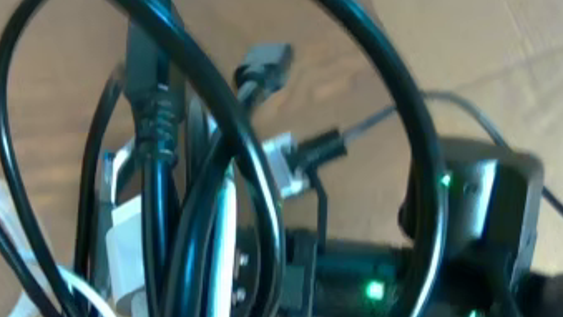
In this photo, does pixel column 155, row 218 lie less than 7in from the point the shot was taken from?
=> Yes.
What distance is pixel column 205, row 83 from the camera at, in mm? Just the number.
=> 86
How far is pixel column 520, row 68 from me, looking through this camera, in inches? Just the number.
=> 32.7
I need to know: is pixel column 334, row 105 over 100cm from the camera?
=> No.
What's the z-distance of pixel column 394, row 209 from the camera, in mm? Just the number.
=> 757
